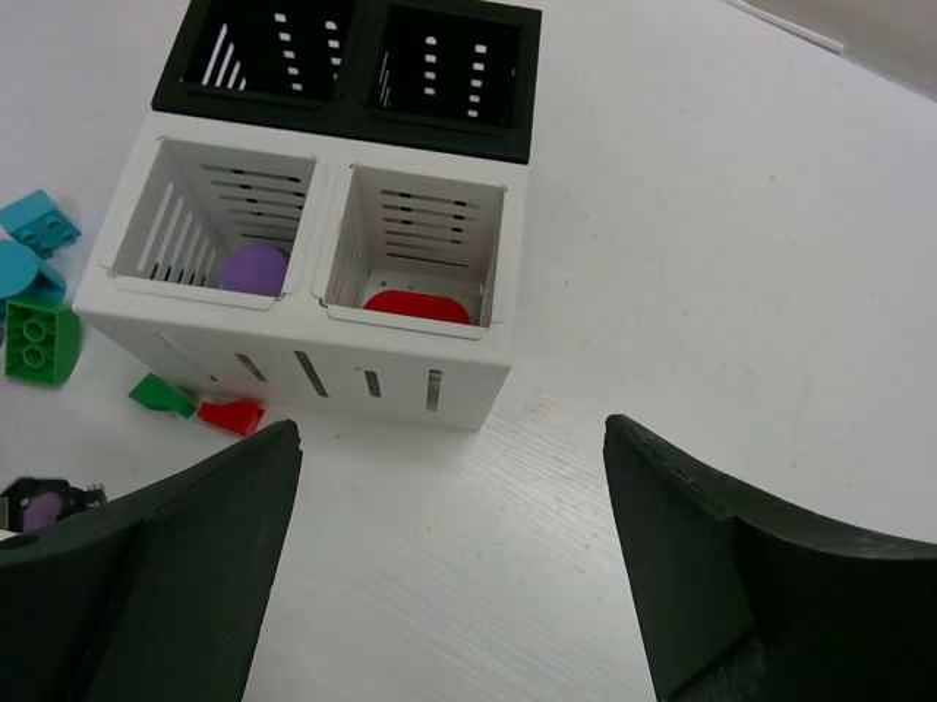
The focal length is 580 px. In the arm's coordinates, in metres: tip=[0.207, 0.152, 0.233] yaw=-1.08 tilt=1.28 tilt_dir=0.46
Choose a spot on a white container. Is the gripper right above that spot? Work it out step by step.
White container: at (369, 220)
Where the gripper would land: (431, 529)
Gap right in the image ~ -0.040 m
Gap up in the image ~ 0.153 m
Image right, in the arm's axes = (cos(yaw), sin(yaw)) = (cos(-1.08), sin(-1.08)) = (0.471, -0.882)
Image up, in the arm's axes = (-sin(yaw), cos(yaw)) = (0.882, 0.471)
Move = gap right * image right + gap up * image up = -0.040 * (0.471, -0.882) + 0.153 * (0.882, 0.471) = (0.116, 0.107) m
New position = tip + move = (0.207, 0.152) + (0.116, 0.107) = (0.323, 0.259) m
Distance to move = sqrt(0.116**2 + 0.107**2) = 0.158 m
Lined up (within 0.02 m)? 0.158 >= 0.02, so no
